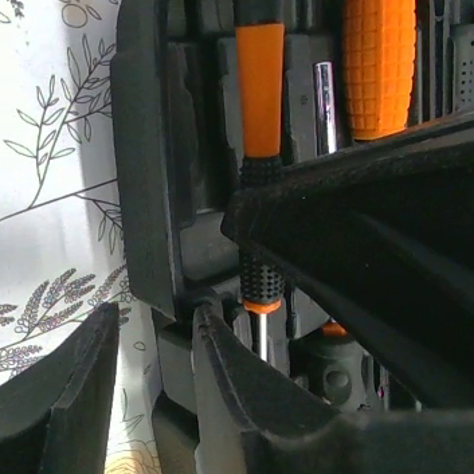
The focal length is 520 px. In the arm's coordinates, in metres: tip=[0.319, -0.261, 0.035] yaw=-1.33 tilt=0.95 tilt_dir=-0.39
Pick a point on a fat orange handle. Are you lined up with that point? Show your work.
Fat orange handle: at (379, 50)
Spot straight below the gripper: (152, 313)
Error right in the picture ≈ 0.100 m
Error up in the picture ≈ 0.084 m
Picture right, in the arm's axes = (cos(yaw), sin(yaw)) = (cos(-1.33), sin(-1.33)) = (0.238, -0.971)
Picture up, in the arm's axes = (-sin(yaw), cos(yaw)) = (0.971, 0.238)
Move = error right × picture right + error up × picture up = 0.100 × (0.238, -0.971) + 0.084 × (0.971, 0.238) = (0.105, -0.077) m
Goal = tip + move = (0.319, -0.261) + (0.105, -0.077) = (0.424, -0.338) m
Distance to move = √(0.105² + (-0.077)²) = 0.130 m
Lined up (within 0.02 m)? 0.130 ≥ 0.02, so no
